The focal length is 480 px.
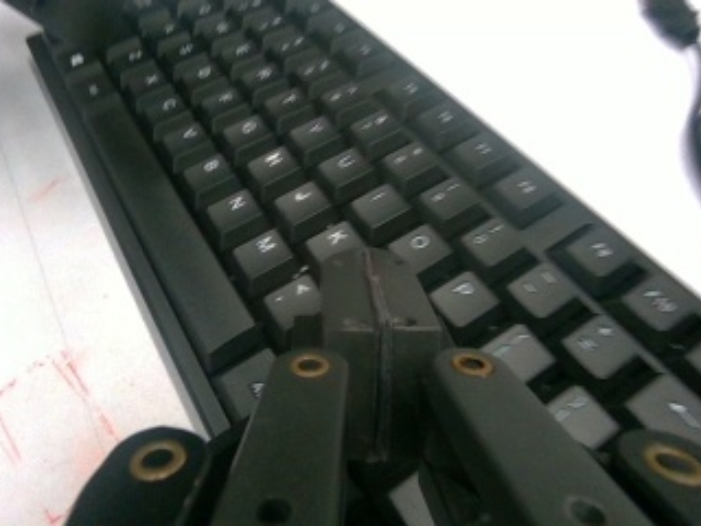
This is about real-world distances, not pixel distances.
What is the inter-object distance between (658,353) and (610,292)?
0.02 metres

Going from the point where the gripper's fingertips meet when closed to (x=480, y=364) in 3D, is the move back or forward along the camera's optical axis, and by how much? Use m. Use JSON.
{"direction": "back", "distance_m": 0.041}

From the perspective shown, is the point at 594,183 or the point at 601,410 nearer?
the point at 601,410

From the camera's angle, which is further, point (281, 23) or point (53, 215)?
point (281, 23)

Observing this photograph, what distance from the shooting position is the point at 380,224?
14.0 cm

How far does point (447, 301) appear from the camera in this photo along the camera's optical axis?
0.13 meters

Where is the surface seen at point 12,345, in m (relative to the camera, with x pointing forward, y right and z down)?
(0.138, -0.104, 0.025)

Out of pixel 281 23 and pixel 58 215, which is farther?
pixel 281 23

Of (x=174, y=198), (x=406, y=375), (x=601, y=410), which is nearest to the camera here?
(x=406, y=375)

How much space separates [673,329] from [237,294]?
11.3cm

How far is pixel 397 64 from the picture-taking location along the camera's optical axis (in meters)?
0.19

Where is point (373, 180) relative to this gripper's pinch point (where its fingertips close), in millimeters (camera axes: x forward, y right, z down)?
(39, 6, -32)

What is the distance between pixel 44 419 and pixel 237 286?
0.214ft

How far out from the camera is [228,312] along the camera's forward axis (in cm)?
12.7

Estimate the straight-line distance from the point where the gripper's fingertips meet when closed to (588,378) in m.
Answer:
0.06

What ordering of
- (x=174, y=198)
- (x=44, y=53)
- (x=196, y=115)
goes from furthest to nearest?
(x=44, y=53) → (x=196, y=115) → (x=174, y=198)

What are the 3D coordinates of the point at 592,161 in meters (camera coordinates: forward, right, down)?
(0.188, 0.092, -0.039)

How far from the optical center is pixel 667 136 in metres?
0.20

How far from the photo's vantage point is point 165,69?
18.7 cm

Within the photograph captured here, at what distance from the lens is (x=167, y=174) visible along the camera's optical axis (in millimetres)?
158

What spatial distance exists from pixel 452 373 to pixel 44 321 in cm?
13.3

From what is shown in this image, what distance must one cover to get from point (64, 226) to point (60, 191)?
0.02 m

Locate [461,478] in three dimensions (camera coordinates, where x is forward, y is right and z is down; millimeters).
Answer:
(66, 15, 29)

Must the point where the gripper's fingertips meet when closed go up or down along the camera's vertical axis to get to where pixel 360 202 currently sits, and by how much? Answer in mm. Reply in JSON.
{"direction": "up", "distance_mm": 25}

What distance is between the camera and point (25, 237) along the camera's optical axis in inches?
6.31

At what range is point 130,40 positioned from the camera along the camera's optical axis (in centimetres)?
19.3

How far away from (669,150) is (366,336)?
17.7 centimetres
